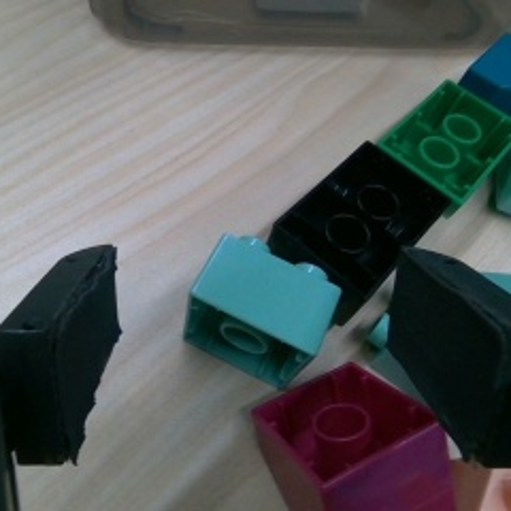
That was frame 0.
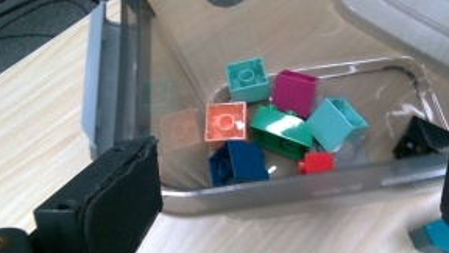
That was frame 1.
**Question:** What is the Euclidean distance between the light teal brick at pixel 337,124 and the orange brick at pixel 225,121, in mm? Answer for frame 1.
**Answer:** 87

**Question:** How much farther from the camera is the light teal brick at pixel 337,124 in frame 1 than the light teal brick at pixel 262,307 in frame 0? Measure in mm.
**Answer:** 141

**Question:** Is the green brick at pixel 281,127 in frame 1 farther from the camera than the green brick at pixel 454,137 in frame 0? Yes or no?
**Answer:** Yes.

